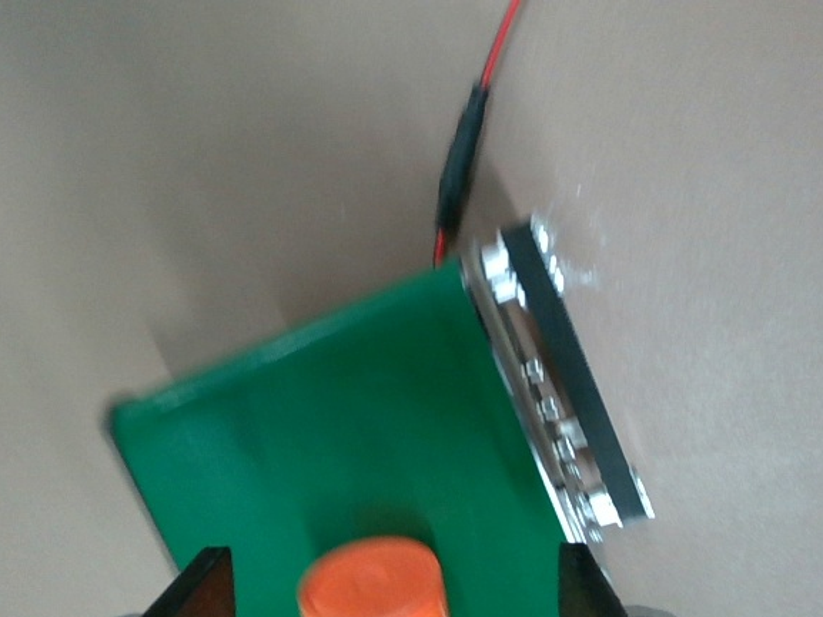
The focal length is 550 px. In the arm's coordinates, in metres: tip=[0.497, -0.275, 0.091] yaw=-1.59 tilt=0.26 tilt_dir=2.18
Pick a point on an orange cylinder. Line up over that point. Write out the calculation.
Orange cylinder: pixel (375, 607)
Spot straight below the gripper: (422, 504)
Offset right in the picture ≈ -0.009 m
Offset up in the picture ≈ -0.018 m
Picture right, in the arm's axes = (cos(yaw), sin(yaw)) = (cos(-1.59), sin(-1.59)) = (-0.019, -1.000)
Picture up, in the arm's axes = (-sin(yaw), cos(yaw)) = (1.000, -0.019)
Move = offset right × picture right + offset up × picture up = -0.009 × (-0.019, -1.000) + (-0.018) × (1.000, -0.019) = (-0.018, 0.009) m
New position = tip + move = (0.497, -0.275) + (-0.018, 0.009) = (0.479, -0.266) m
Length of the move = √((-0.018)² + 0.009²) = 0.02012 m
Lined up before moving (within 0.02 m)? 0.02012 ≥ 0.02, so no
